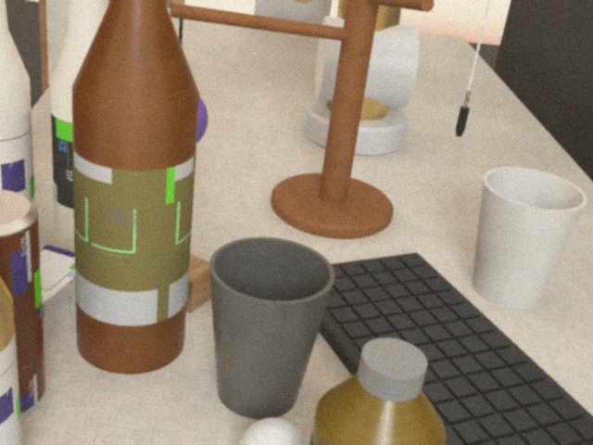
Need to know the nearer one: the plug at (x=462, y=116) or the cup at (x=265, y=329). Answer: the cup
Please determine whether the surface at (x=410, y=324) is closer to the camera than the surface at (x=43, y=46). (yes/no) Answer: yes
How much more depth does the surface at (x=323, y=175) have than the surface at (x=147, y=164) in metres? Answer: 0.297 metres
